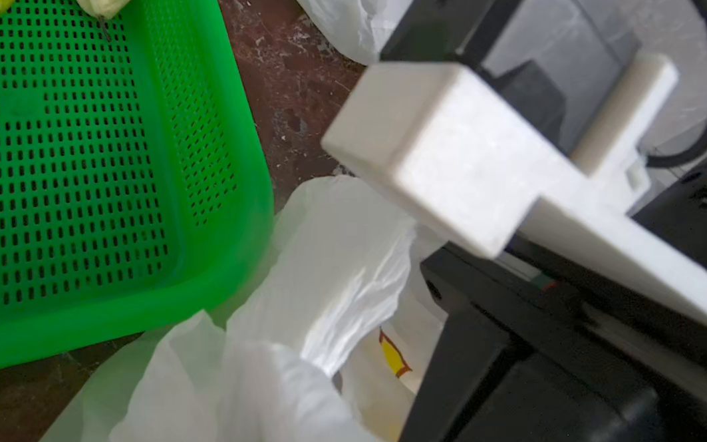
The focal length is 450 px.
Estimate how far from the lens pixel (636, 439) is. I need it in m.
0.102 metres
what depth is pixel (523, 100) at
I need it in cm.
7.1 centimetres
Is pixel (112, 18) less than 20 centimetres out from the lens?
No
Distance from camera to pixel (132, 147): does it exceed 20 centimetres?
Yes
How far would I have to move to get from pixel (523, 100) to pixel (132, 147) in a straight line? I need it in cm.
32.4 centimetres
